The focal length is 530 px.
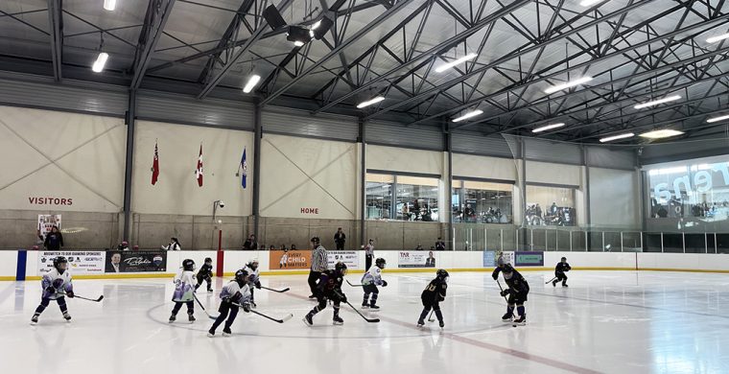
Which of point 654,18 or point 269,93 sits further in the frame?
point 269,93

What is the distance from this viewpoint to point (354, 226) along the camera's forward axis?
92.3 feet

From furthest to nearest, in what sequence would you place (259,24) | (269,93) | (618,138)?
1. (618,138)
2. (269,93)
3. (259,24)

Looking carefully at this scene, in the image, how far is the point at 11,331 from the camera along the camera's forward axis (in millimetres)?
8422

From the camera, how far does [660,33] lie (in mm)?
19469

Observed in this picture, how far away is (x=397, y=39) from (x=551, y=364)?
15966mm

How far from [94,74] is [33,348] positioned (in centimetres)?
1894

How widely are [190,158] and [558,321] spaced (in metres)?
19.3

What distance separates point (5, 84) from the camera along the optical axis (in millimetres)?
21609

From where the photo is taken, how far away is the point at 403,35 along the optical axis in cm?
1975

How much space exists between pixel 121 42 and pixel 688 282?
24.4m

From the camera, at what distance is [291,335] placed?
8.35m

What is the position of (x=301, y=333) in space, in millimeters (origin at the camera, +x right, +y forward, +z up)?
(-1016, 8547, -2366)

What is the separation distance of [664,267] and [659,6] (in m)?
16.8

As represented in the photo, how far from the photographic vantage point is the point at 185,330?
8586 mm

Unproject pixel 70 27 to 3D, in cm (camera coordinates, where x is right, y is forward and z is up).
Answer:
(-1074, 1931, 584)

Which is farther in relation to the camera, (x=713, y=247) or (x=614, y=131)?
(x=614, y=131)

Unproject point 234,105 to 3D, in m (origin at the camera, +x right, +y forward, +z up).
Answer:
(-6.38, 25.94, 4.03)

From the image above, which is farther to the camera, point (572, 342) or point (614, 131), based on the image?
point (614, 131)

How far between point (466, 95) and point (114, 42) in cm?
1674

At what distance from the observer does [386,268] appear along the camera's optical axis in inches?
967

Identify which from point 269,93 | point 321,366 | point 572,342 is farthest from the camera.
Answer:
point 269,93

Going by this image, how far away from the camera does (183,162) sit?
24.7 meters
